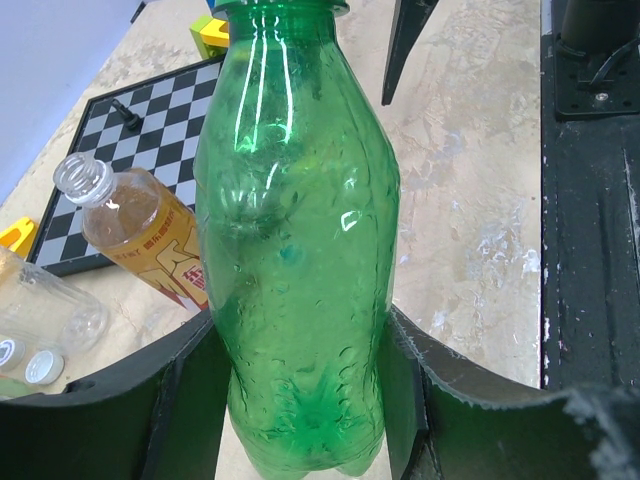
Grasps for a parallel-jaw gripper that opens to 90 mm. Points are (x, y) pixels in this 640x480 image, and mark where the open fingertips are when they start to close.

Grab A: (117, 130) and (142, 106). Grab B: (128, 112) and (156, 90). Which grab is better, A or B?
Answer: A

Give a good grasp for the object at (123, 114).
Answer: [[116, 128], [140, 106]]

